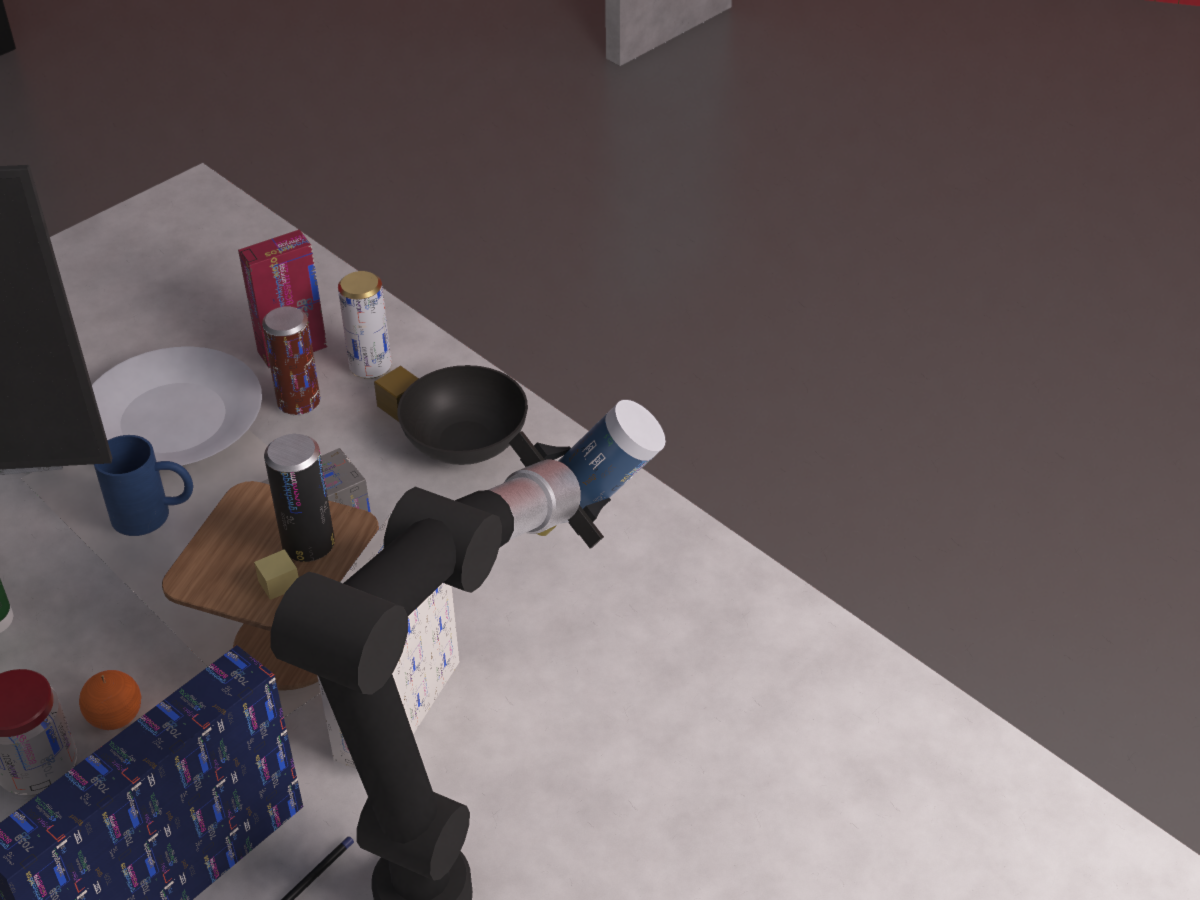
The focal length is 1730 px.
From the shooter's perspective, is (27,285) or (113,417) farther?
(113,417)

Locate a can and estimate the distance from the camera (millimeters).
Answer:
(365, 324), 2096 millimeters

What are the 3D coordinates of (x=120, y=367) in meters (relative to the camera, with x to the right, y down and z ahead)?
(-0.594, -0.102, 2.146)

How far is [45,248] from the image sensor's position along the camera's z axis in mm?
1667

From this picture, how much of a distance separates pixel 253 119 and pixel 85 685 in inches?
92.02

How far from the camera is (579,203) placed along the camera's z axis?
3.616 m

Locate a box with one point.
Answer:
(282,284)

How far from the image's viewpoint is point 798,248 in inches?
137.63

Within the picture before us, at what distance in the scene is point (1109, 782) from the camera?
2.550 m

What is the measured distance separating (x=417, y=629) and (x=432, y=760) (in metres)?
0.144

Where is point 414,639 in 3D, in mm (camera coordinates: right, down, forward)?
(-181, 185, 1693)

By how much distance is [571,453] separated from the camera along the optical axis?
1660mm

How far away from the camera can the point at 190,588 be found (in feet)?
5.616

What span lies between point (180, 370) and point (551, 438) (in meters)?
0.479

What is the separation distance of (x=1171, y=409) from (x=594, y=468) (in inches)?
71.89

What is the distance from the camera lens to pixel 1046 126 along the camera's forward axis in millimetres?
3807

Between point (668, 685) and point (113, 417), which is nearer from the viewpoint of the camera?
point (668, 685)

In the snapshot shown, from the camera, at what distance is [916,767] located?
1.726 meters

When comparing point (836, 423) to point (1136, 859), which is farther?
point (836, 423)
